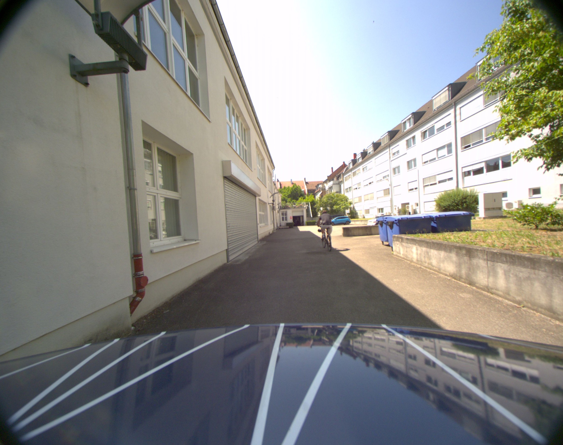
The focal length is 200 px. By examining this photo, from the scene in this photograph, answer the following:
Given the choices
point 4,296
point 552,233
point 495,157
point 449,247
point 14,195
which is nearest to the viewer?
point 4,296

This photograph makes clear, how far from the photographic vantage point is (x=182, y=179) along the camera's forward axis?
16.6 ft

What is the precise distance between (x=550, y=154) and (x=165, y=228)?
8.99 meters

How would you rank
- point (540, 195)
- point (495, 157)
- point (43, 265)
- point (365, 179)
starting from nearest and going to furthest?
point (43, 265) < point (540, 195) < point (495, 157) < point (365, 179)

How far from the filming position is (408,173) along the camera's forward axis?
28.6m

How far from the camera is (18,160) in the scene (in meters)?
1.78

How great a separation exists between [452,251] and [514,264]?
1.15 metres

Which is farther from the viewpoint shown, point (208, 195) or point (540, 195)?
point (540, 195)

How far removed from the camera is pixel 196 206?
17.2 feet

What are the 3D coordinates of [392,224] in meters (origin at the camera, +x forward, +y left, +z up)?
(7.00, -3.88, 0.00)

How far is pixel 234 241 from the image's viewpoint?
27.4 feet

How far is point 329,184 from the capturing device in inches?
2345

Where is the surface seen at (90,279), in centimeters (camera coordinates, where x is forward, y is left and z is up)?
(234, 227, -65)

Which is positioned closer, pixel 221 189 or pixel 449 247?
pixel 449 247

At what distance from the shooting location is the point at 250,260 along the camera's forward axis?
8409 millimetres

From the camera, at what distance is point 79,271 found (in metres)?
2.23

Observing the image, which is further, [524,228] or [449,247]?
[524,228]

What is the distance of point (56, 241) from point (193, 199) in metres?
3.18

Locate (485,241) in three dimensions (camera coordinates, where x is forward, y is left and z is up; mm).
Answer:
(4936, -5073, -420)

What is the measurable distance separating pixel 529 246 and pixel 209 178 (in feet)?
25.7

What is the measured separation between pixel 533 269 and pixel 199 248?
243 inches

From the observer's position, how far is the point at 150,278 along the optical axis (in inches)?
136

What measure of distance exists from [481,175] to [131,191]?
26746mm
